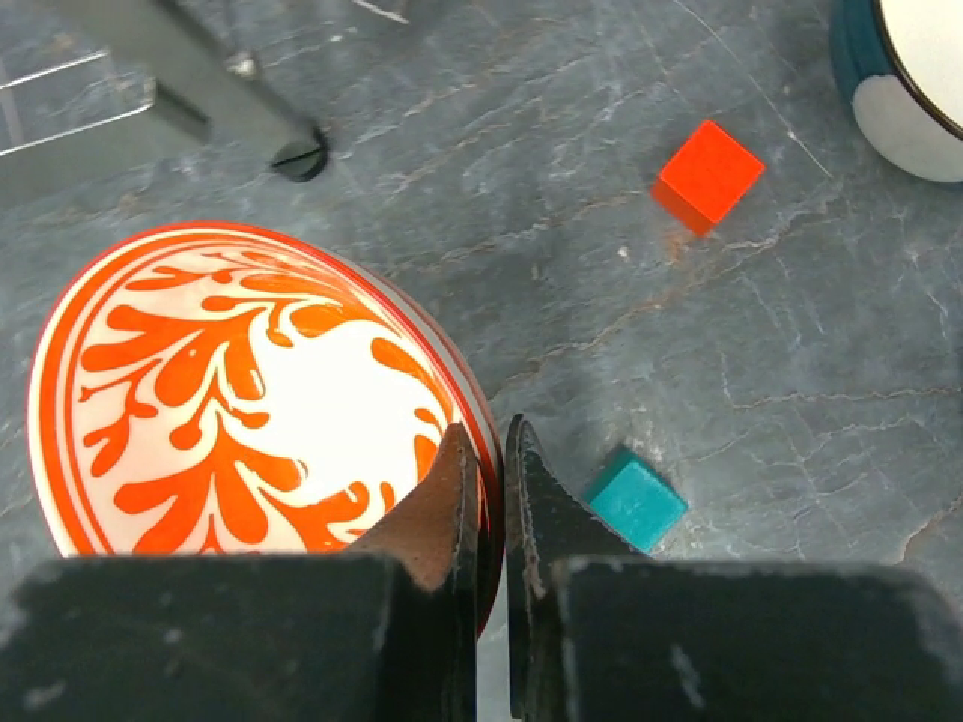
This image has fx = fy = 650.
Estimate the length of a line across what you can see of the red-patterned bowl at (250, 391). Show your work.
Physical size ≈ 10.3 cm
Opposite edges: (31, 379), (490, 416)
Size in the image = √((490 - 31)² + (416 - 379)²) = 460 px
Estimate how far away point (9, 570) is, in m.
0.262
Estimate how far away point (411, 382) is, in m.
0.165
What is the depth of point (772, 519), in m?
0.231
